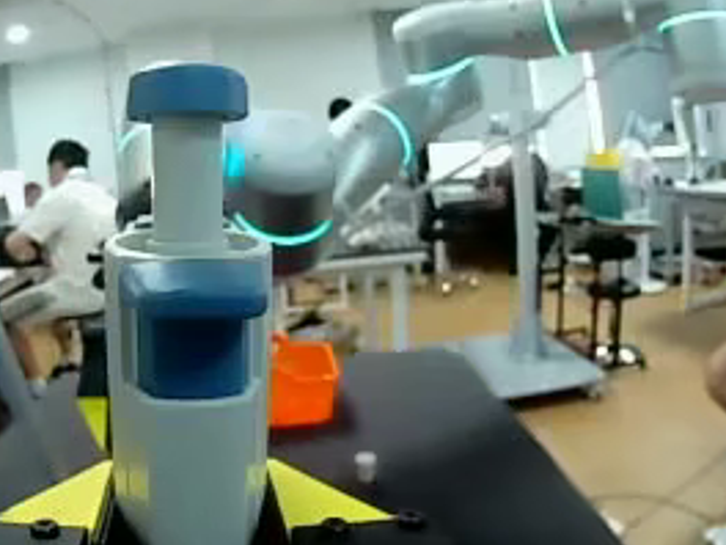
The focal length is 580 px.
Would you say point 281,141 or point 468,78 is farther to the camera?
point 468,78

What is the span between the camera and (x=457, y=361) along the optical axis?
0.946 metres

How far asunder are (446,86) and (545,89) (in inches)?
218.06

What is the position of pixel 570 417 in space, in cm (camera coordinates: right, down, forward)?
(91.4, 59.7, 233.8)

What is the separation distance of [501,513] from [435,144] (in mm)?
5236

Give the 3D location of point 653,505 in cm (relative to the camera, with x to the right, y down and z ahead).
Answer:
(100.7, 73.5, 164.9)

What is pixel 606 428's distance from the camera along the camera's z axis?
220.3cm

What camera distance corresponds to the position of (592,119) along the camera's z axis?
5.847 metres

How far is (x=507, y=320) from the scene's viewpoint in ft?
12.580

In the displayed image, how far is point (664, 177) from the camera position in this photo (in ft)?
14.426

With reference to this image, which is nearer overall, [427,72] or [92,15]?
[427,72]

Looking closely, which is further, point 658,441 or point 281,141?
point 658,441

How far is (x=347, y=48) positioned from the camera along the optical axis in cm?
542.1

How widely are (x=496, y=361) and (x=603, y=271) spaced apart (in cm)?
93.0

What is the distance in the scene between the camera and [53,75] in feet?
16.103

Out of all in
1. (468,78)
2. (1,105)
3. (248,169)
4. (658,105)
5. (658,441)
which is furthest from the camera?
(658,105)

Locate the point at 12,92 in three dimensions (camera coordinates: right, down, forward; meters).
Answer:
(-3.394, -1.829, 4.838)

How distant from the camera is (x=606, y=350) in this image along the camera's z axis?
2.901 meters

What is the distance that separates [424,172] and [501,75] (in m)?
1.421

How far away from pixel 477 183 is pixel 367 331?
2711mm

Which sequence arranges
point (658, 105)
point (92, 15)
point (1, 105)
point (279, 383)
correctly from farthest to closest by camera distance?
point (658, 105) > point (1, 105) > point (92, 15) > point (279, 383)

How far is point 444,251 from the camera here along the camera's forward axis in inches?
202.34

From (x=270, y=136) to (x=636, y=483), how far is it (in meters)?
1.865
